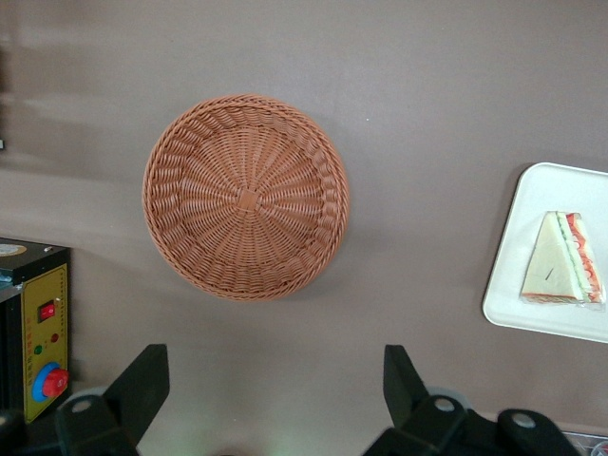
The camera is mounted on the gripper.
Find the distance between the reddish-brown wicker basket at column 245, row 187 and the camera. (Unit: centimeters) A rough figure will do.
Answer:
55 cm
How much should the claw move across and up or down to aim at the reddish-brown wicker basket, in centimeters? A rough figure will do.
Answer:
left 8 cm; up 5 cm
